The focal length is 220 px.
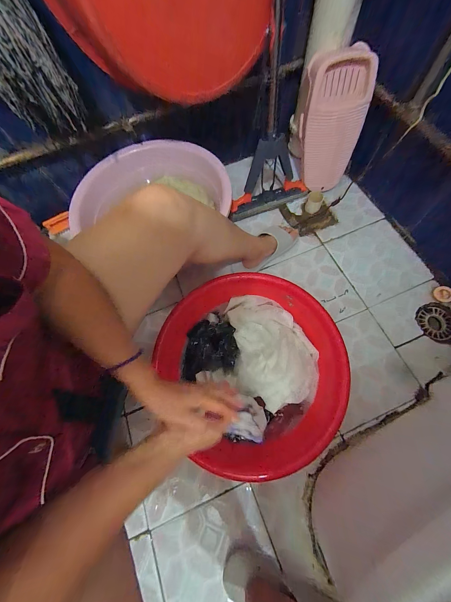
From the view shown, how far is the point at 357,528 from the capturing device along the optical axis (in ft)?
1.377

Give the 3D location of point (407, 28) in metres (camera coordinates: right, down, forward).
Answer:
(0.494, -0.743, 0.562)

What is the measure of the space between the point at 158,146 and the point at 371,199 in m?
0.744

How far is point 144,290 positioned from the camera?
1.265ft

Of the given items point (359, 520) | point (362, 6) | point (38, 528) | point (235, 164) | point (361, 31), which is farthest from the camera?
point (235, 164)

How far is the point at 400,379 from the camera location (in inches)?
22.91

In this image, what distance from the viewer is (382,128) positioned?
2.002 ft

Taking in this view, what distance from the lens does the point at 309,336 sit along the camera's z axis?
55.1 centimetres

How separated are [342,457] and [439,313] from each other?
0.488m

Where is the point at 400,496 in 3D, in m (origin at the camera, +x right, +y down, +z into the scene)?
(0.315, 0.349, 0.408)

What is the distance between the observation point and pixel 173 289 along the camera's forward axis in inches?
27.80

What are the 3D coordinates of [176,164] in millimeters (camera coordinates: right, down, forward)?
(-153, -437, 691)

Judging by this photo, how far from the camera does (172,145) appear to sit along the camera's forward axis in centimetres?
67.7

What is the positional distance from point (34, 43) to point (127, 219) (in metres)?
0.404

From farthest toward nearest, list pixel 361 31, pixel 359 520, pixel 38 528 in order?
1. pixel 361 31
2. pixel 359 520
3. pixel 38 528

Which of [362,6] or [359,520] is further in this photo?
[362,6]

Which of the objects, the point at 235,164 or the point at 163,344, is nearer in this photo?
the point at 163,344

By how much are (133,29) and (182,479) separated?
1095 mm

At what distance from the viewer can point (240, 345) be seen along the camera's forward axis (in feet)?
1.878

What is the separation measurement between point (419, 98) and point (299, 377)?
0.726 m

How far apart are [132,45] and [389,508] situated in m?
1.169

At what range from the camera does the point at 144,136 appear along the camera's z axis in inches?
26.62

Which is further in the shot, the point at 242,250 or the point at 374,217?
the point at 374,217
